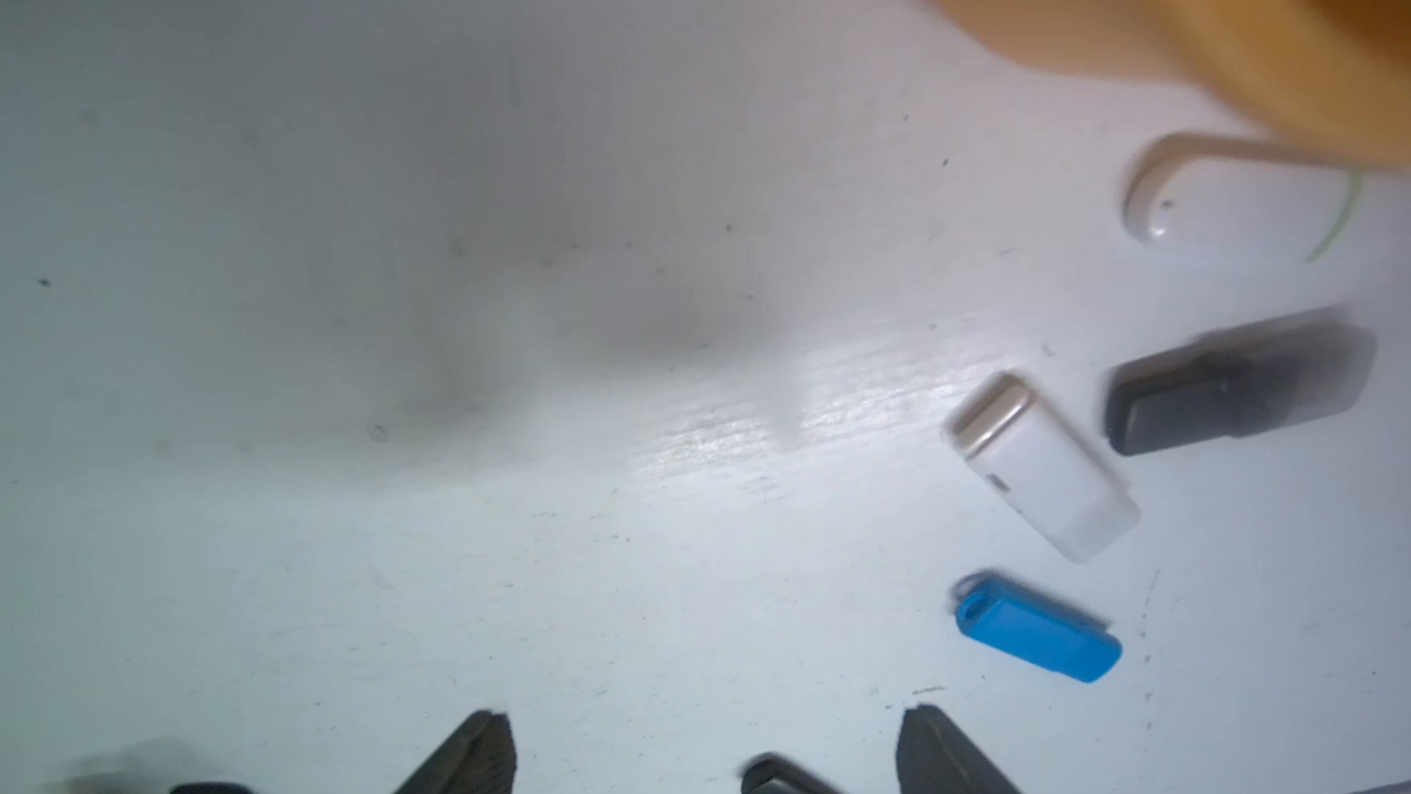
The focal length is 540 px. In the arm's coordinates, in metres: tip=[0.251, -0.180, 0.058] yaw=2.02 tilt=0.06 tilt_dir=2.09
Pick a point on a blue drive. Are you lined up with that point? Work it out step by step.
Blue drive: at (1005, 616)
Spot straight below the gripper: (701, 541)
Gap right in the image: about 0.084 m
Gap up in the image: about -0.023 m
Image right, in the arm's axes = (cos(yaw), sin(yaw)) = (cos(2.02), sin(2.02)) = (-0.434, 0.901)
Image up, in the arm's axes = (-sin(yaw), cos(yaw)) = (-0.901, -0.434)
Move = gap right * image right + gap up * image up = 0.084 * (-0.434, 0.901) + (-0.023) * (-0.901, -0.434) = (-0.016, 0.086) m
New position = tip + move = (0.251, -0.180) + (-0.016, 0.086) = (0.235, -0.094) m
Distance to move = sqrt((-0.016)^2 + 0.086^2) = 0.087 m
Lined up (within 0.02 m)? 0.087 >= 0.02, so no
